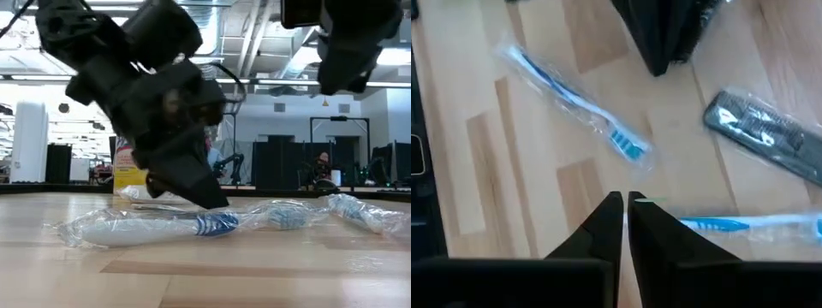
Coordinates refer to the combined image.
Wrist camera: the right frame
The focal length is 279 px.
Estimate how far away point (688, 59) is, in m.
0.211
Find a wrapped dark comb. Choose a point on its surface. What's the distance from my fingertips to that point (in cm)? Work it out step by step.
Where the fingertips would meet: pixel (626, 203), depth ≈ 10.9 cm
Wrapped dark comb: pixel (787, 145), depth ≈ 18.6 cm
Ahead = object depth - fingertip depth = 18.6 - 10.9 = 7.7 cm
Right of the fingertips ≈ 11.7 cm
Down from the fingertips ≈ -2.5 cm
Distance = √(ahead² + right² + down²) = √(7.7² + 11.7² + (-2.5)²) = 14.2 cm
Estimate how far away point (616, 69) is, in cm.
23.1
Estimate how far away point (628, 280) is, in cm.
21.8
